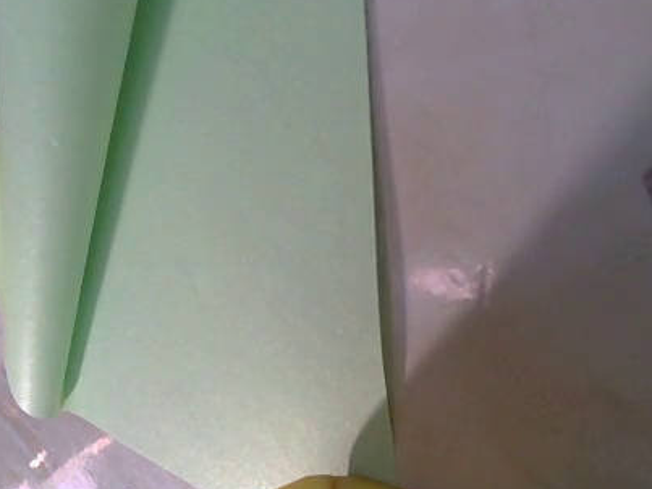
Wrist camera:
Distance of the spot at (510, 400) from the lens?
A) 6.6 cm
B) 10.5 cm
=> A)
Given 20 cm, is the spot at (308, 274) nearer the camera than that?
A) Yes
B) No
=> A)
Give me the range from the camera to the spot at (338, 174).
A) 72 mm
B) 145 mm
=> A)
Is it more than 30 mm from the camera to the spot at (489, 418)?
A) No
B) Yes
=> B)
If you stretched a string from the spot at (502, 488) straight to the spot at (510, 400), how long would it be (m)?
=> 0.012 m
